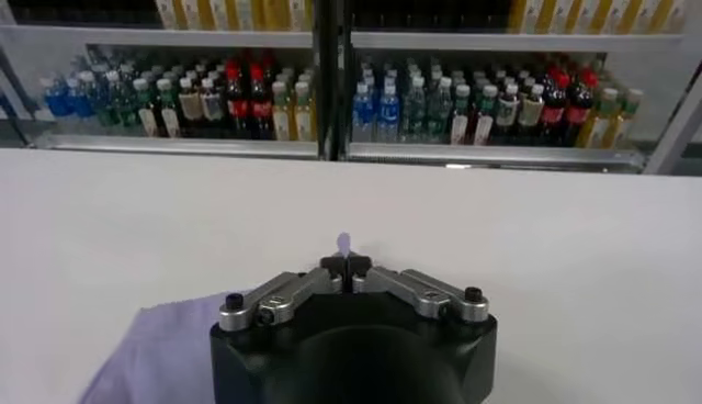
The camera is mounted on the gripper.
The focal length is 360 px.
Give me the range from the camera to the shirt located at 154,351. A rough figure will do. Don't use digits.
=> Eighteen centimetres
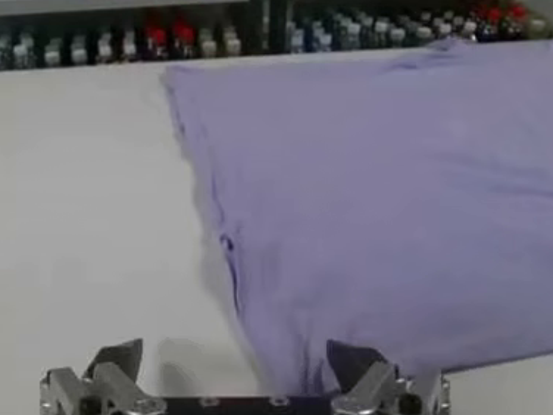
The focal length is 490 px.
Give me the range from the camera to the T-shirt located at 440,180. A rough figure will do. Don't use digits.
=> Thirty-nine centimetres
